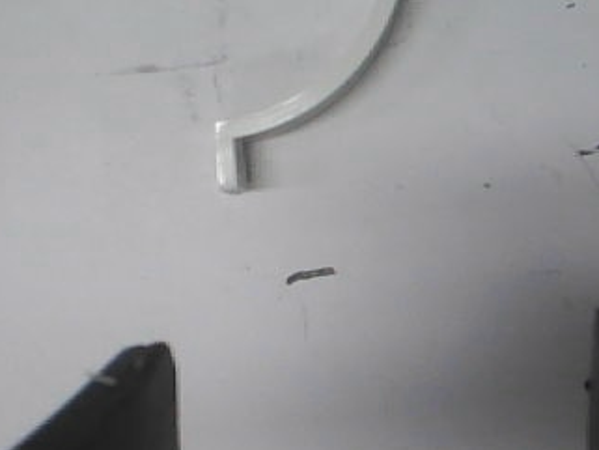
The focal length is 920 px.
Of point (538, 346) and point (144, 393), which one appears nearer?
point (144, 393)

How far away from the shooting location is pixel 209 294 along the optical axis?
29.4 centimetres

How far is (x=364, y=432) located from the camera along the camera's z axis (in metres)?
0.291

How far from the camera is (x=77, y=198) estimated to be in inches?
11.66

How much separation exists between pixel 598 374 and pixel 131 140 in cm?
20.6

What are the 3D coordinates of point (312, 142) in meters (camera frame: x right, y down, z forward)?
(0.004, -0.026, 0.291)

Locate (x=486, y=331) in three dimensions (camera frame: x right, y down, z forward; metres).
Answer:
(0.059, 0.033, 0.288)

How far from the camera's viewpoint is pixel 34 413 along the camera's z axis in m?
0.298

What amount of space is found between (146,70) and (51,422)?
0.210 metres

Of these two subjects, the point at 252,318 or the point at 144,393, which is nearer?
the point at 144,393

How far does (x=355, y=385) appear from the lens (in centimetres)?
29.1

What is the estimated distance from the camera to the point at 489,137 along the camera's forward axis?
0.287m

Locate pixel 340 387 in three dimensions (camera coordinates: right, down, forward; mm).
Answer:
(13, 50, 291)

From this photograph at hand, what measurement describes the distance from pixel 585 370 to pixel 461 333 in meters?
0.040

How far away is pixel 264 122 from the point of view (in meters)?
0.280

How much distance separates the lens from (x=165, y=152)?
294mm

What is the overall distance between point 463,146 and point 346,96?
0.041 m

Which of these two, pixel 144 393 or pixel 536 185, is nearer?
pixel 144 393

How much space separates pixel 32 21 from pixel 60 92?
2.4 cm

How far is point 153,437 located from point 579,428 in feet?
0.688

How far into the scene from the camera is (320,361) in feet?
0.957
